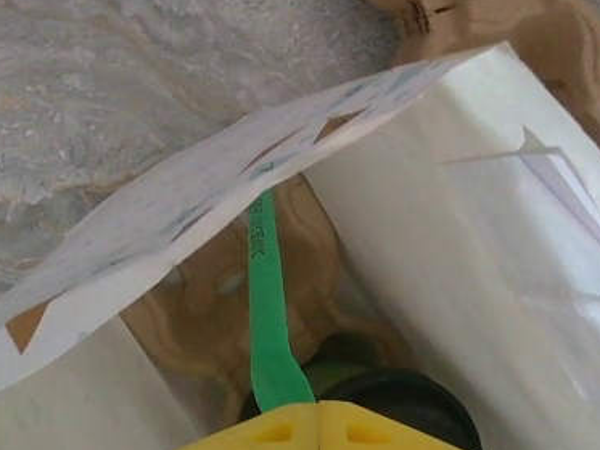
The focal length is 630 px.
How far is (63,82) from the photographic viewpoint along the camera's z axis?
32.9 centimetres

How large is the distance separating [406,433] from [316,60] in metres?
0.299

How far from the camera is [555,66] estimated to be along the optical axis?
0.321m

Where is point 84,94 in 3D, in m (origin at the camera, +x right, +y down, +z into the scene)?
(-0.114, -0.069, 0.331)

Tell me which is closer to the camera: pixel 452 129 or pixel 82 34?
pixel 452 129

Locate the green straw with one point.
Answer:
[264,306]

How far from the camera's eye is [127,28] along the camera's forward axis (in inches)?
13.06

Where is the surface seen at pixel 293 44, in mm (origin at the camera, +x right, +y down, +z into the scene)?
(-4, -101, 350)

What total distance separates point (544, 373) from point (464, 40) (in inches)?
7.14

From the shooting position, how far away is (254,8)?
344 mm

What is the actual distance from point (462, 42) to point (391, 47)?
71mm

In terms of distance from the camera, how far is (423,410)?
25.4 centimetres

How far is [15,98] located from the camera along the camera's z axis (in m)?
0.325

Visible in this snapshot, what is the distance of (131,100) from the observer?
1.104 feet

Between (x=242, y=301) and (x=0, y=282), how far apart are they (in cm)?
12.8

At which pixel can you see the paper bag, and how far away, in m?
[512,296], 0.154 m

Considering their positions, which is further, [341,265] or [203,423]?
[341,265]

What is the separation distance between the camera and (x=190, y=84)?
0.342 meters

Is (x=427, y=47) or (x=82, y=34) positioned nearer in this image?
(x=427, y=47)
